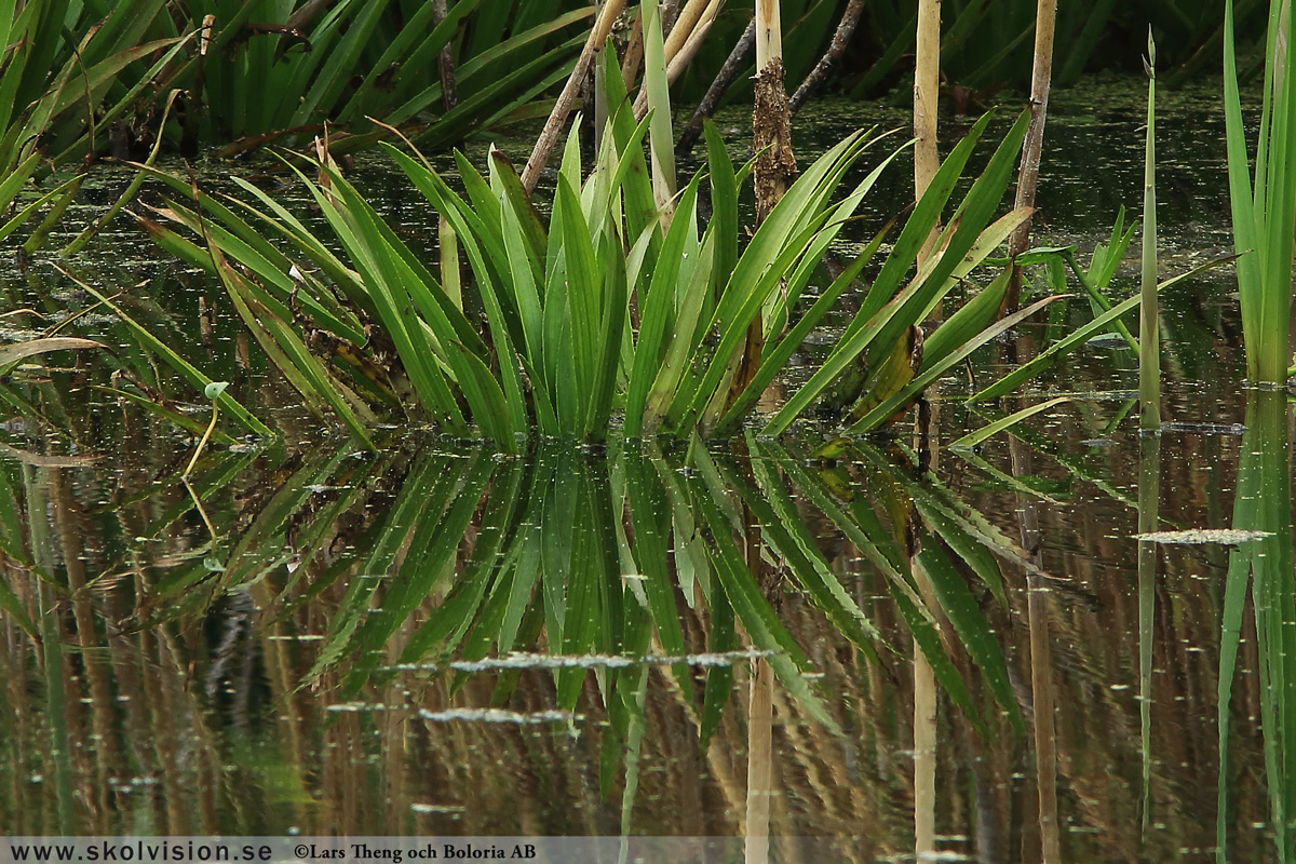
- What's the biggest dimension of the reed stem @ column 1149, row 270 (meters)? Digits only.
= 0.25
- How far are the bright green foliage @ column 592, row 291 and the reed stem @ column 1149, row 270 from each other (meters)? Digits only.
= 0.35
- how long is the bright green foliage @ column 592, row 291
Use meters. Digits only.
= 0.53
